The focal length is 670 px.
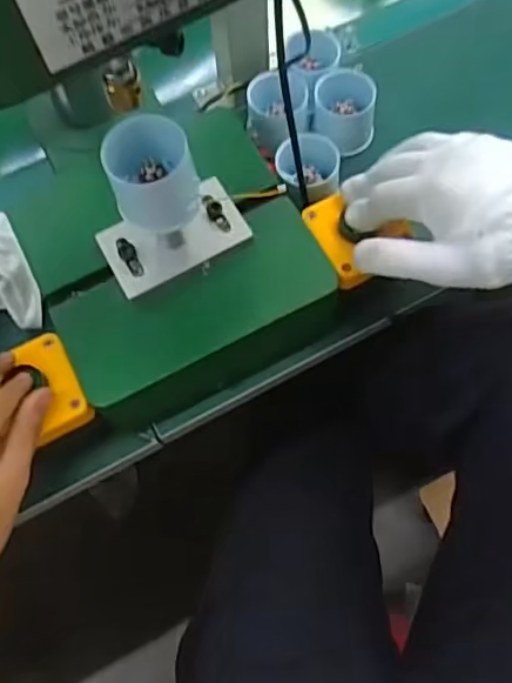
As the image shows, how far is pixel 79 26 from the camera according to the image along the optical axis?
21.8 cm

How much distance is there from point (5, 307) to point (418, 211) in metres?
0.331

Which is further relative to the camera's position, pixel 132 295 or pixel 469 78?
pixel 469 78

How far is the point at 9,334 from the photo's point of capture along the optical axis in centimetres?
53.8

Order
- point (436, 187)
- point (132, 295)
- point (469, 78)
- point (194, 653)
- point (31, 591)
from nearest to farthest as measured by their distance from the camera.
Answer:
point (436, 187), point (132, 295), point (194, 653), point (469, 78), point (31, 591)

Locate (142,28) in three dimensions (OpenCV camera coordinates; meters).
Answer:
(-0.040, -0.110, 0.232)

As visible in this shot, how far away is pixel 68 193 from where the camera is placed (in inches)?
20.83

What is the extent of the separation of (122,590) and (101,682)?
0.470 feet

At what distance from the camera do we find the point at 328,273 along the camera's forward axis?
47.4 cm

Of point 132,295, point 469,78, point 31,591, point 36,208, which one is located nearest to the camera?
point 132,295

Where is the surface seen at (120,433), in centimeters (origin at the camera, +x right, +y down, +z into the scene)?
(-10.0, 6.7, 49.8)

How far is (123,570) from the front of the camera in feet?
3.889

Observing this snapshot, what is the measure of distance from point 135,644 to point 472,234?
1.013 m

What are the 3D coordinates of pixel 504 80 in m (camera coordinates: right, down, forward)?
(0.256, -0.269, 0.670)

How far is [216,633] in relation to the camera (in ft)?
1.958

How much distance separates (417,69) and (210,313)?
35.6 centimetres

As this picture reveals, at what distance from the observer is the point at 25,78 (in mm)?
228

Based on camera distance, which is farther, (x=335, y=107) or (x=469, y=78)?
(x=469, y=78)

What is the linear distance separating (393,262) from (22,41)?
0.906 feet

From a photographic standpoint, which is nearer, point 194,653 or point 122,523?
point 194,653

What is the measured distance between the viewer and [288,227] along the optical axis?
482 mm

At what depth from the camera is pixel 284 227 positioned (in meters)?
0.481

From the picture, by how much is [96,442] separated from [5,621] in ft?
2.497
